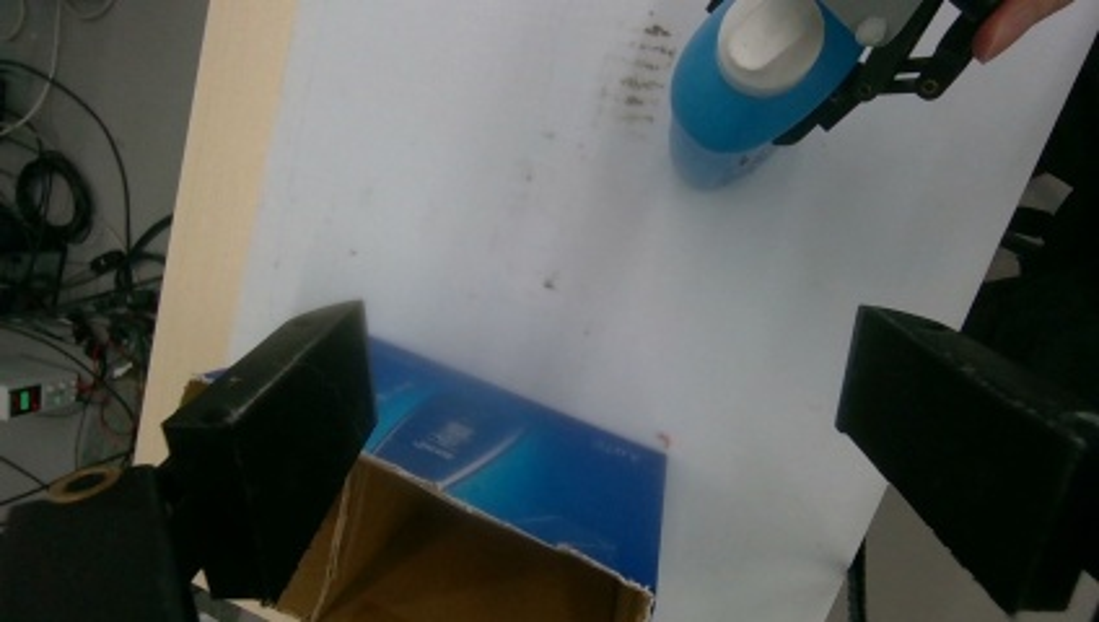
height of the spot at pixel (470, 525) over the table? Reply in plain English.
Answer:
Relative to the table, the height of the spot at pixel (470, 525) is 3 centimeters.
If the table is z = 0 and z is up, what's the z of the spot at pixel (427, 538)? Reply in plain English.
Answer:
Measured up from the table, the spot at pixel (427, 538) is at 7 centimeters.
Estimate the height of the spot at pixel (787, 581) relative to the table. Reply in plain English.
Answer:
Measured up from the table, the spot at pixel (787, 581) is at 0 centimeters.
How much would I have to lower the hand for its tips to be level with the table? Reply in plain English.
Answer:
To bring its tips level with the table, the hand must descend 28 centimeters.
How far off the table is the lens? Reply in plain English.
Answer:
The camera is 39 centimeters above the table.
